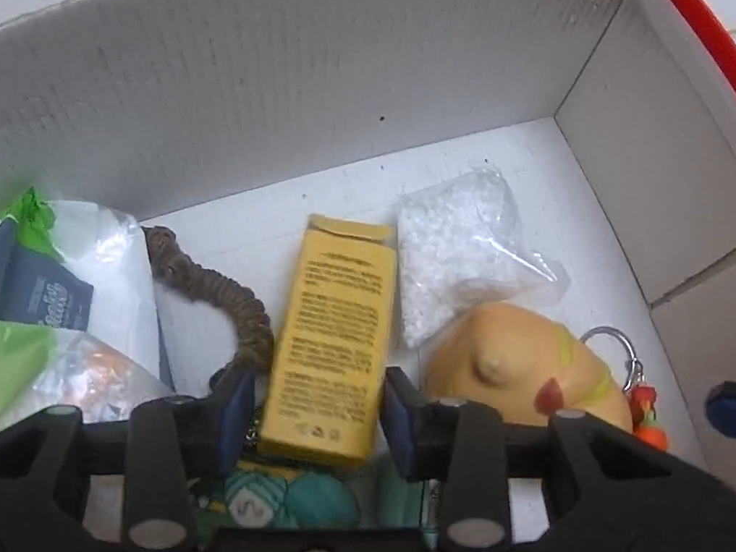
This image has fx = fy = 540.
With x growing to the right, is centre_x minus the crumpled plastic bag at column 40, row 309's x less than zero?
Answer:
no
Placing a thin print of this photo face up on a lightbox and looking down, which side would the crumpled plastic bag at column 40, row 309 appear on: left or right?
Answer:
left
